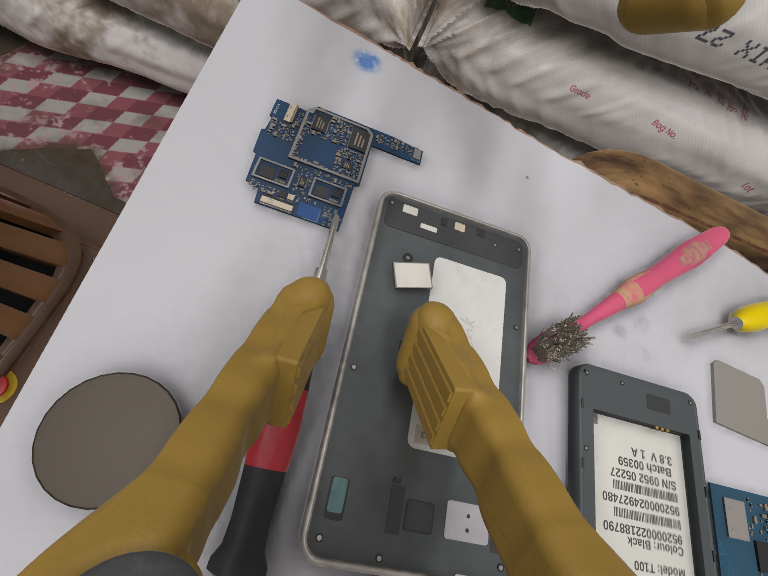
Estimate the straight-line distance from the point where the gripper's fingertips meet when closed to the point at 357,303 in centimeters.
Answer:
2.6

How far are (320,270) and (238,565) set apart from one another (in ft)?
0.32

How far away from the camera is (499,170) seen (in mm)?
219

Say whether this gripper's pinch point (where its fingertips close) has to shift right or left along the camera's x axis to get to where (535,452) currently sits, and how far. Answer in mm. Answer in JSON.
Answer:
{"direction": "right", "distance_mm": 39}

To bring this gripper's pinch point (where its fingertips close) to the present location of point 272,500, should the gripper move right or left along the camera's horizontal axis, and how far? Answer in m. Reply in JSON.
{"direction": "left", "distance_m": 0.028}

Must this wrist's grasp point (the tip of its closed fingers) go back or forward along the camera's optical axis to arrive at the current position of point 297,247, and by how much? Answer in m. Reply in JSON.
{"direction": "forward", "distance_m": 0.034}

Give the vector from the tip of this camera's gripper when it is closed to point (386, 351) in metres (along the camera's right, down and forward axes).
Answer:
(0.007, 0.011, 0.023)

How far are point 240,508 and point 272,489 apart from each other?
0.01 meters

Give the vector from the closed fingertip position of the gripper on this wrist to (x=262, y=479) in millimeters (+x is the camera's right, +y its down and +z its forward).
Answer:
(-31, 45, -12)

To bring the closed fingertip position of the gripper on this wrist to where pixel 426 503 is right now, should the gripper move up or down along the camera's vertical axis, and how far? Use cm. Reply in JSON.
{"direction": "down", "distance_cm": 6.3}

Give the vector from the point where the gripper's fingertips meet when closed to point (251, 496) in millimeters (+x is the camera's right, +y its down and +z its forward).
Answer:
(-34, 49, -14)

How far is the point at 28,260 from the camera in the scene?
54.8 cm

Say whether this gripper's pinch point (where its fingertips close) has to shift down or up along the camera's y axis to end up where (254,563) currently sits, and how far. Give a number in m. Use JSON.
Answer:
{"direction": "down", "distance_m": 0.065}

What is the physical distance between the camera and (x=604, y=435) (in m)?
0.17

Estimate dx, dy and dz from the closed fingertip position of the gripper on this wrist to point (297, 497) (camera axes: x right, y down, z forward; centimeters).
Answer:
(-2.4, 5.8, 0.2)

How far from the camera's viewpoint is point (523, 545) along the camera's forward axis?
76 millimetres

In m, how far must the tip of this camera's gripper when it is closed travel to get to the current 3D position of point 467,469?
0.05

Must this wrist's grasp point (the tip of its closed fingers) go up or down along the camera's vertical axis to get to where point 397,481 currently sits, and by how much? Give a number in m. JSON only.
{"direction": "down", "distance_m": 0.054}

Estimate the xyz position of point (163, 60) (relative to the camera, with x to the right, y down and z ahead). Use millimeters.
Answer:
(-463, -478, 845)
